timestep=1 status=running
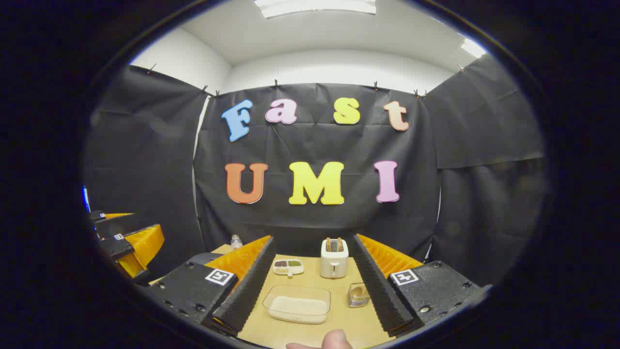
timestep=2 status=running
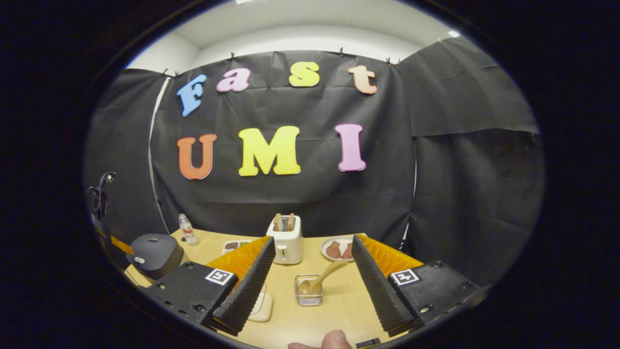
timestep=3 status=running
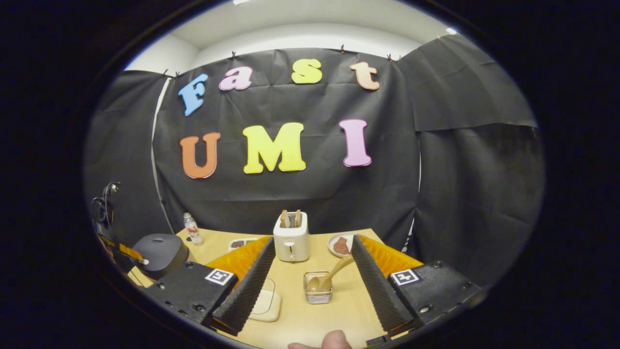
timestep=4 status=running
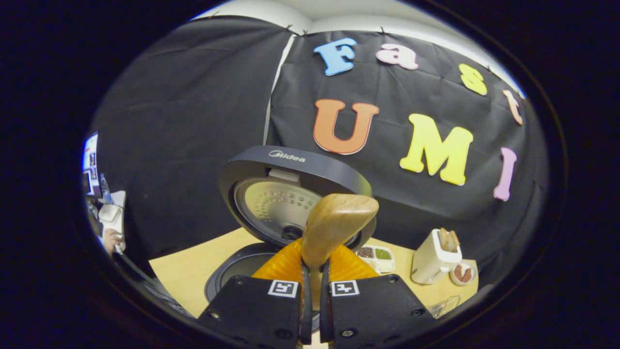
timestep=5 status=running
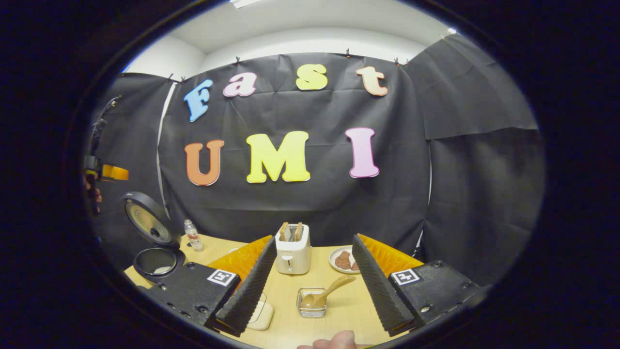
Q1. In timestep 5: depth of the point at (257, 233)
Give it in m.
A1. approximately 0.817 metres

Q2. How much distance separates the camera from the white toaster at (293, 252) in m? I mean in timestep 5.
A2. approximately 0.469 metres

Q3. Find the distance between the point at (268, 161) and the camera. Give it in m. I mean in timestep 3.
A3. approximately 0.852 metres

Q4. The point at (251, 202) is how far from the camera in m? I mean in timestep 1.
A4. approximately 0.980 metres

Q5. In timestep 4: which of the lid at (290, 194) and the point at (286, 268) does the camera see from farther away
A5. the lid at (290, 194)

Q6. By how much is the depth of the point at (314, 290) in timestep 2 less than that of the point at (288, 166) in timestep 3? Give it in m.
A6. 0.544 metres

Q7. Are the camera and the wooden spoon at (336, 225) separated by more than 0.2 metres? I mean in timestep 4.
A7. no

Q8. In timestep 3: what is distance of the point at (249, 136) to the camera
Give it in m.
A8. approximately 0.832 metres

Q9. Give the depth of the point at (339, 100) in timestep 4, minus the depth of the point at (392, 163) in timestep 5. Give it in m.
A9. -0.141 metres

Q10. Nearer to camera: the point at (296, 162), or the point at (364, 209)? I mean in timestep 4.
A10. the point at (364, 209)

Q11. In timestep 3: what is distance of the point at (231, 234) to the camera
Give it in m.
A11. approximately 0.729 metres

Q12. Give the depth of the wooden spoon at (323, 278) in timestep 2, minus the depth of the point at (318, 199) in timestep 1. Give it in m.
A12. -0.658 metres

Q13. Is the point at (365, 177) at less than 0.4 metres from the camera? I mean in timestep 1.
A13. no

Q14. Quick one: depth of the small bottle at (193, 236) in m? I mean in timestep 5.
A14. approximately 0.529 metres

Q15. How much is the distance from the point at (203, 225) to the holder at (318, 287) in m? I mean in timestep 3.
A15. approximately 0.879 metres

